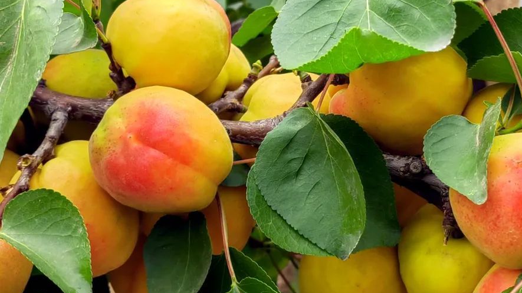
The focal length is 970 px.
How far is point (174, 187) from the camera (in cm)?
33.3
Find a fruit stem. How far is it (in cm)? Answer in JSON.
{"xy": [511, 61], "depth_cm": 32.3}
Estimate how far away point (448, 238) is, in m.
0.35
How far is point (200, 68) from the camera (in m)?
0.36
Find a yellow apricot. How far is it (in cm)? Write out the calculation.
Position in the image: (405, 98)
Edge pixels: (331, 111), (468, 79)
Apparent size = sqrt((468 - 331)**2 + (111 - 79)**2) = 141 px
True size ~ 5.0 cm
Depth = focal length * true size / apparent size = 970 * 5.0 / 141 = 34.4 cm
